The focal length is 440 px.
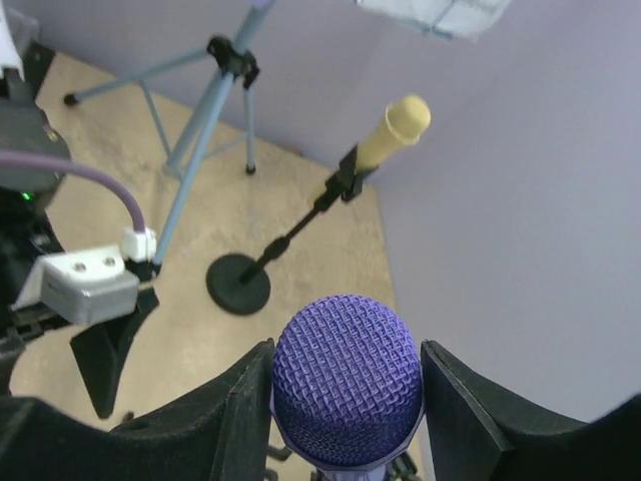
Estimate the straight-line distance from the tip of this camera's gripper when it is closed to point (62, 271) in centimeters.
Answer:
20.3

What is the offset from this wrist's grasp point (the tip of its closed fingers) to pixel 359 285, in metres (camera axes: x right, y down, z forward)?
(0.072, 0.055, 0.753)

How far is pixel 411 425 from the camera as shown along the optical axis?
4.59 inches

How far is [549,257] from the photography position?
0.676 meters

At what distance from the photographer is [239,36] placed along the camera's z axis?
536mm

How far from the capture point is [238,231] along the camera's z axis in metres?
0.790

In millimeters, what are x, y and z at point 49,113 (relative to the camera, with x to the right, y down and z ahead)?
(-413, -194, 698)

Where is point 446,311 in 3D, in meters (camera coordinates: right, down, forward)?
(0.243, 0.136, 0.820)

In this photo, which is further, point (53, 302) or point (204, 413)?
point (53, 302)

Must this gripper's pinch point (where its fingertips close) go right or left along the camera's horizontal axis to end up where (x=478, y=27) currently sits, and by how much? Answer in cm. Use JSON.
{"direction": "right", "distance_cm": 19.4}

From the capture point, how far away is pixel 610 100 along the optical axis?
2.169 feet

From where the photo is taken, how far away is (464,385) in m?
0.094

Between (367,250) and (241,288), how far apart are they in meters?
0.351

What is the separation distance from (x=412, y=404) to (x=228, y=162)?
801 mm

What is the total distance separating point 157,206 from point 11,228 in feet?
1.338

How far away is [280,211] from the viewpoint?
2.877ft

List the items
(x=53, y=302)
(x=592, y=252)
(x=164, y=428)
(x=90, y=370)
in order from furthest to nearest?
1. (x=592, y=252)
2. (x=90, y=370)
3. (x=53, y=302)
4. (x=164, y=428)

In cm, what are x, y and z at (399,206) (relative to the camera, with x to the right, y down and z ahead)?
(18.8, -7.9, 102.1)

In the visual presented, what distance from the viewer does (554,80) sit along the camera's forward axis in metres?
0.759

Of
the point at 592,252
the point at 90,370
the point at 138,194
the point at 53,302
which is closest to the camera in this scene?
the point at 53,302

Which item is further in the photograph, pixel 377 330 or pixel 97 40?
pixel 97 40

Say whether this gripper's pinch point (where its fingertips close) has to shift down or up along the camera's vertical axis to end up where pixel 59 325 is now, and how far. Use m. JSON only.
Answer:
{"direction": "down", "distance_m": 0.026}

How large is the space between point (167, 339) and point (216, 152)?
0.382 m

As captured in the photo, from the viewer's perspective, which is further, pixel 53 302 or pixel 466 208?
pixel 466 208

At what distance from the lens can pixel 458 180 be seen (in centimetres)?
88.9

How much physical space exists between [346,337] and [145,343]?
0.550 m

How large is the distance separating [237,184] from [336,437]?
2.524ft
